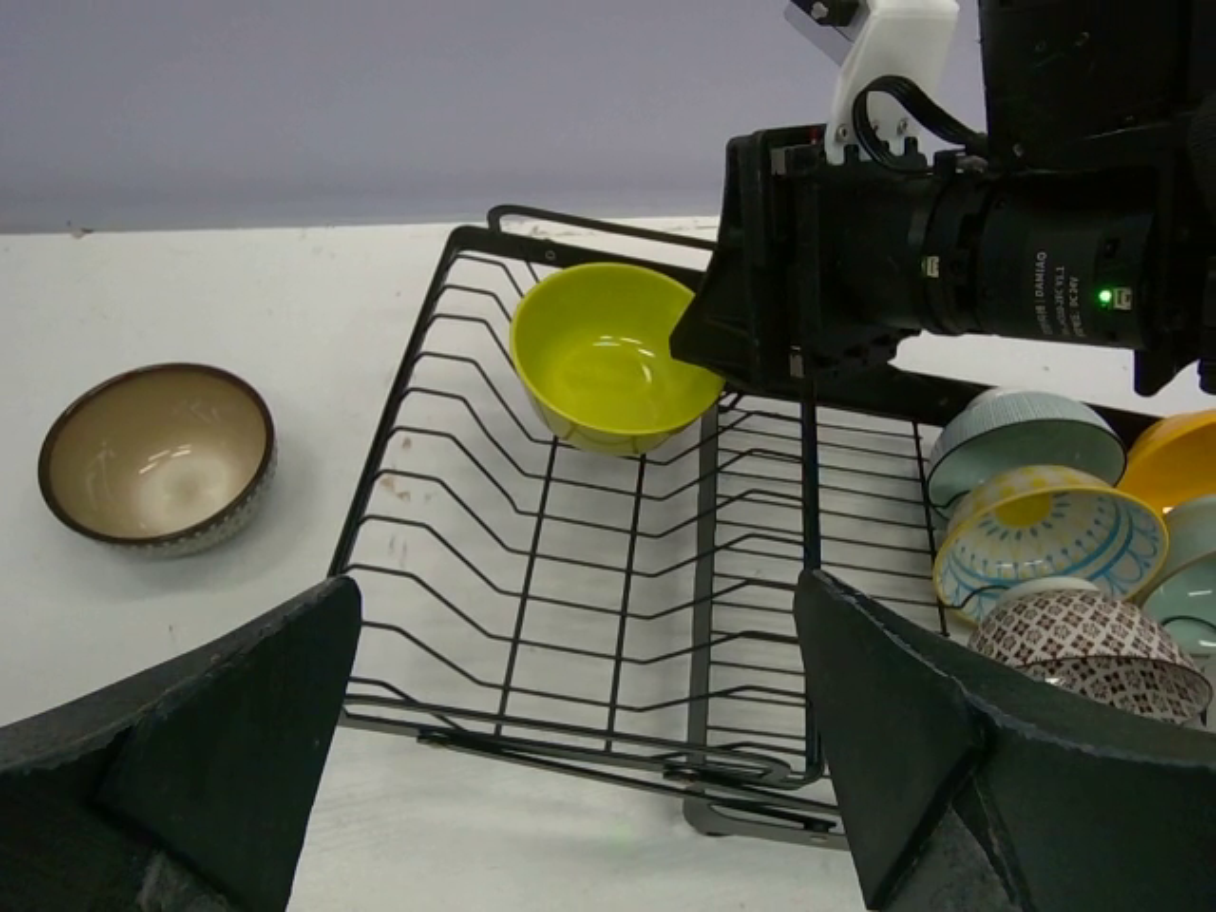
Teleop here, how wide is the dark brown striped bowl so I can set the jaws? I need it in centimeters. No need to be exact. 11 cm
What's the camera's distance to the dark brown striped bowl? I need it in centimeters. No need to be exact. 42 cm
